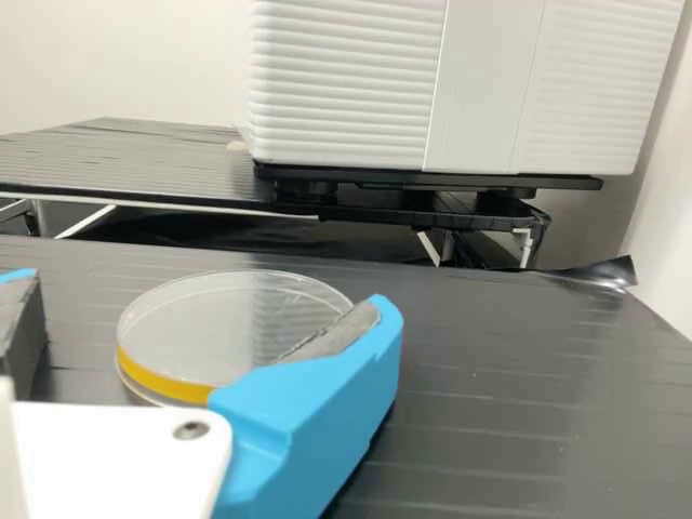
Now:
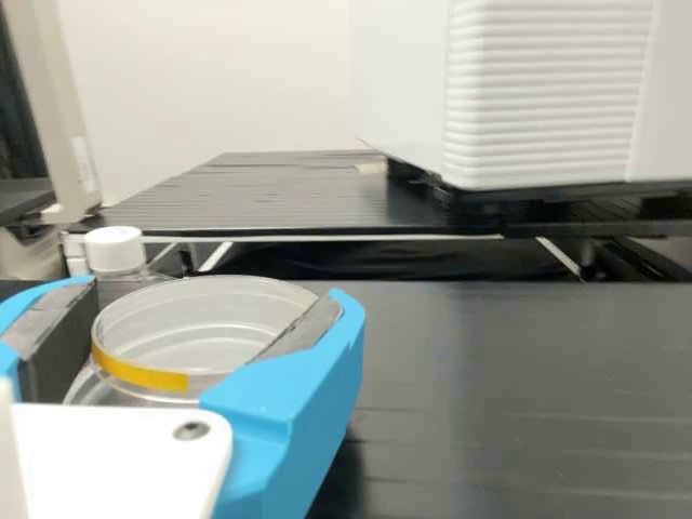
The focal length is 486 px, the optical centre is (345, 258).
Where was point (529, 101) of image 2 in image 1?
[321, 77]
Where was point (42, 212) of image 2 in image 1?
out of view
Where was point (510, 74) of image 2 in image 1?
[300, 46]
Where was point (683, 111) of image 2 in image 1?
[480, 106]
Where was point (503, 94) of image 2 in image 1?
[293, 67]
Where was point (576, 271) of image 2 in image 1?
[439, 266]
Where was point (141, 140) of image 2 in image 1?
[25, 96]
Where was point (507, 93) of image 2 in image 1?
[298, 66]
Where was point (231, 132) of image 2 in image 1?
[126, 97]
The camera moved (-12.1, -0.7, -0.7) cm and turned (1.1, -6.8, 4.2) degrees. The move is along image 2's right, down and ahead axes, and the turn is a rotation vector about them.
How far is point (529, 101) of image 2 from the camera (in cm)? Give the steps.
Match in image 1: (321, 77)
Lens distortion: small
Corrected for the turn = (321, 77) rotated by (-1.1, 6.8, -4.2) degrees = (366, 88)
Shift in x = 366 - 529 = -163 px
Pixels from centre = 366 - 345 = 21 px
Depth = (focal length * move right - pixels from centre * move ahead) / shift = (486 * (-12.1) - 21 * (-0.7)) / (-163) = (-5880.6 - (-14.7)) / (-163) = -5865.9 / (-163) = 36.0 cm
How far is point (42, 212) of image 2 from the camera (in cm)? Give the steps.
Match in image 1: out of view, so can't triangulate
Depth: about 51.1 cm
